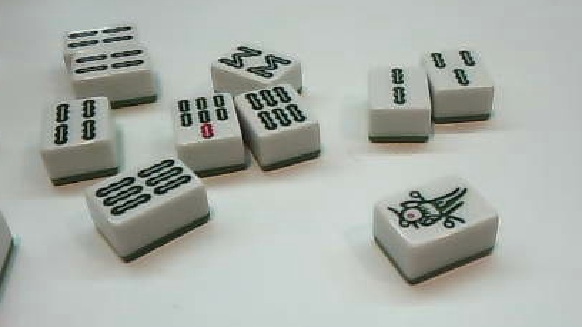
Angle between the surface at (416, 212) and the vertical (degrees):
89 degrees
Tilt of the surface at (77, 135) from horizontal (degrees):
3 degrees
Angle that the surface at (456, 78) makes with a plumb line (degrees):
88 degrees
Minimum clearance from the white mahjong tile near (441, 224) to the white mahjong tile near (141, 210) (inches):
3 in
